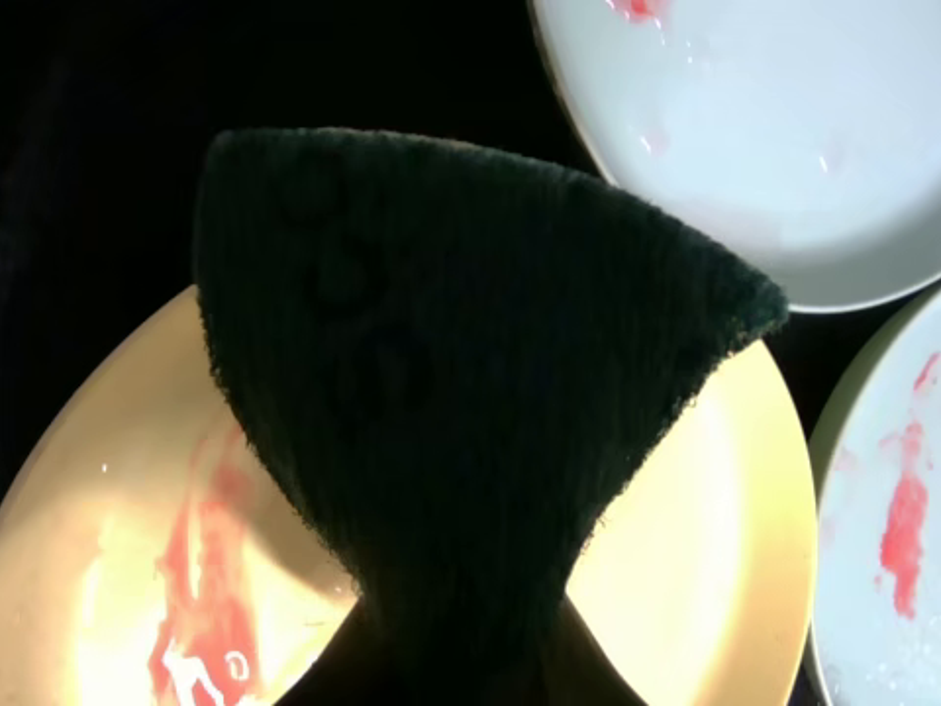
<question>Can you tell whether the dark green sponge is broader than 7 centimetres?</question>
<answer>No</answer>
